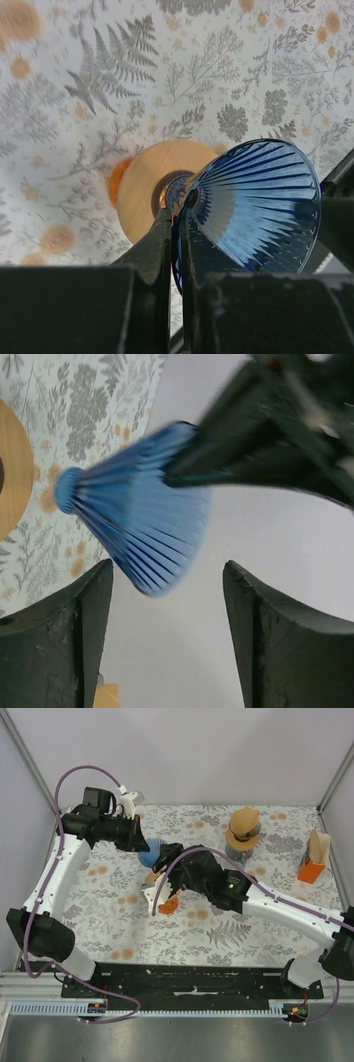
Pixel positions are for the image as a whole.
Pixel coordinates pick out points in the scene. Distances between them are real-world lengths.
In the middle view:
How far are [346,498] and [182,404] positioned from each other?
1.868 feet

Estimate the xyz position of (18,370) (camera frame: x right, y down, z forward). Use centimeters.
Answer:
(-19.5, -19.7, 34.8)

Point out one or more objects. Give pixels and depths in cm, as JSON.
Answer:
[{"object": "dripper", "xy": [136, 523], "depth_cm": 15.6}]

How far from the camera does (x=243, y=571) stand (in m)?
0.123

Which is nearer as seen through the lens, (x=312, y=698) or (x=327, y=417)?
(x=312, y=698)

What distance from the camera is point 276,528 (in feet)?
1.951

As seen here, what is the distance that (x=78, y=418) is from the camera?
46.7 centimetres

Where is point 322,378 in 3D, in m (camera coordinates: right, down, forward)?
(0.065, -0.068, 0.129)

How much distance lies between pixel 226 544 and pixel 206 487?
440 mm

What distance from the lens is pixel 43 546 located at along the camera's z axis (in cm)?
47.1

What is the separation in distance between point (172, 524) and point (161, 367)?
0.630 meters

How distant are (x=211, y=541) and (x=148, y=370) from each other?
0.399m

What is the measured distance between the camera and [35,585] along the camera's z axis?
18.76 inches

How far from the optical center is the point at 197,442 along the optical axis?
0.159 meters

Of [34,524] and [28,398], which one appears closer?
[28,398]

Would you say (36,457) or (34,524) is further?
(34,524)

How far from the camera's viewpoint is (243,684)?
0.109m

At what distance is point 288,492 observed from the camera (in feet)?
1.946
